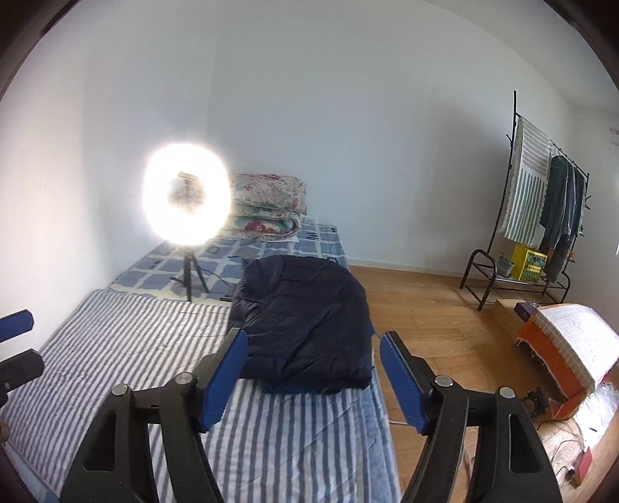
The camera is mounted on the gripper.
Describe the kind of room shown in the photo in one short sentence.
It is a bedroom with white walls and a wooden floor.
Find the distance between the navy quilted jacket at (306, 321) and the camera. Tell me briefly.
It's about 0.47 m away.
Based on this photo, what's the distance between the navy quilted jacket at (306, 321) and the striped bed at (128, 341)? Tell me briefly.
Around 0.50 m.
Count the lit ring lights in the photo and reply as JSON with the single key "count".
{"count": 1}
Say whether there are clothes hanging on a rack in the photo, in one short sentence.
Yes, there are clothes hanging on a rack on the right.
